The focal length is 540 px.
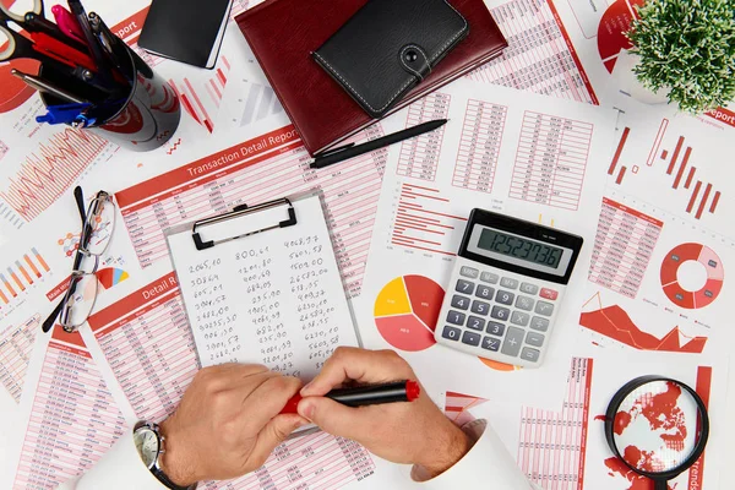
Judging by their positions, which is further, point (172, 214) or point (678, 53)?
point (172, 214)

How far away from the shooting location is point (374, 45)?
77cm

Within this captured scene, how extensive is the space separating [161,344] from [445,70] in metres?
0.59

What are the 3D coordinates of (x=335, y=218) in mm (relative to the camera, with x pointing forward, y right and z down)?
(820, -49, -40)

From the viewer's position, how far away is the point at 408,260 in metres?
0.82

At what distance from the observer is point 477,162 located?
82cm

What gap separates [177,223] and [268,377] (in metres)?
0.27

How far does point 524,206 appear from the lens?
0.82 meters

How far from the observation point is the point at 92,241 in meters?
0.82

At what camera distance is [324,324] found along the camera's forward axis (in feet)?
2.66

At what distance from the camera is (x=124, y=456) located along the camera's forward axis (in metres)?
0.75

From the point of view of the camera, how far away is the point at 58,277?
819mm

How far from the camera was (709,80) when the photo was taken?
660 millimetres

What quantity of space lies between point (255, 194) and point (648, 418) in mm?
674

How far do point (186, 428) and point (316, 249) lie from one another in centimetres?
31

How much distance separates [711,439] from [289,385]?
0.64 metres

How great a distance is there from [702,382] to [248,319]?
27.1 inches

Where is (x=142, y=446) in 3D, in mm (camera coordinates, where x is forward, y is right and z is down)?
(776, -322, 289)

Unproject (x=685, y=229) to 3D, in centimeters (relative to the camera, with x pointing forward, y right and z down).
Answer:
(81, 48, -2)

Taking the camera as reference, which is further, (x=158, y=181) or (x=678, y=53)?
(x=158, y=181)
